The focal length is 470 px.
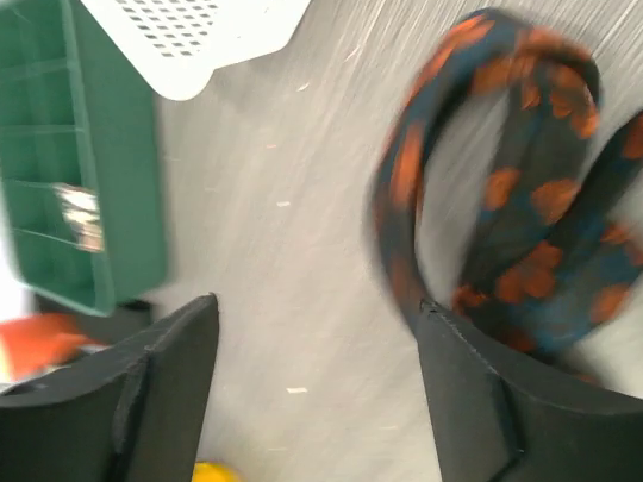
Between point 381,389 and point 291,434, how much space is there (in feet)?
0.410

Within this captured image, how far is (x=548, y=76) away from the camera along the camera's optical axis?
9.67 inches

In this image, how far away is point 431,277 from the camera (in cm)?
32.4

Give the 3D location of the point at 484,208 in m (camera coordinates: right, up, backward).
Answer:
(0.101, 0.020, -0.289)

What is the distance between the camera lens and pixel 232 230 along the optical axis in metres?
0.436

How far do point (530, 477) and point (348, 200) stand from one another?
0.293m

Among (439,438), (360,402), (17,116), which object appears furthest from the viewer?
(17,116)

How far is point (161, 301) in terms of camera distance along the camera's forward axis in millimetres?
527

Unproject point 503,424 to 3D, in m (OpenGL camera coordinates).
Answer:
(0.031, -0.032, -0.079)

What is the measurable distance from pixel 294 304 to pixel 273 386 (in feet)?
0.305

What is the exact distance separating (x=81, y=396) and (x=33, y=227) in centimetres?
61.8

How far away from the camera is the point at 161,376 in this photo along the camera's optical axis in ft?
0.315

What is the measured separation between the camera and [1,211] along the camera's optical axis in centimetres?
56.3

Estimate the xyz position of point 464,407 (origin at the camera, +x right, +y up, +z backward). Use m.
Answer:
(0.031, -0.036, -0.100)

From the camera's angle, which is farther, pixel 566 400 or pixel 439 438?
pixel 439 438

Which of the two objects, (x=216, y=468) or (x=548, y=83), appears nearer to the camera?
(x=548, y=83)

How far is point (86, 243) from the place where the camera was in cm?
46.7

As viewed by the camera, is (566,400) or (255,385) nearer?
(566,400)

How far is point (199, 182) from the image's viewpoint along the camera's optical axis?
452mm

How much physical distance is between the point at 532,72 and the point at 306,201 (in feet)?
0.620

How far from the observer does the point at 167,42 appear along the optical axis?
0.321 m

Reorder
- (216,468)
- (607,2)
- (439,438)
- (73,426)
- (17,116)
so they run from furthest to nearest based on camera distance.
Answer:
(17,116) → (216,468) → (607,2) → (439,438) → (73,426)

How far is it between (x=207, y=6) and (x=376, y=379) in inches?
12.47
